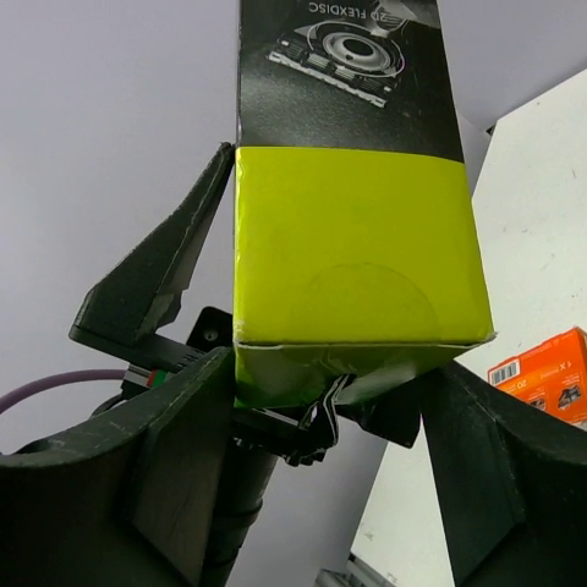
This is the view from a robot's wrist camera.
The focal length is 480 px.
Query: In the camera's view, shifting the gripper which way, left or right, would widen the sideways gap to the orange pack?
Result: Left.
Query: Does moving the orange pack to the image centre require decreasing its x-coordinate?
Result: Yes.
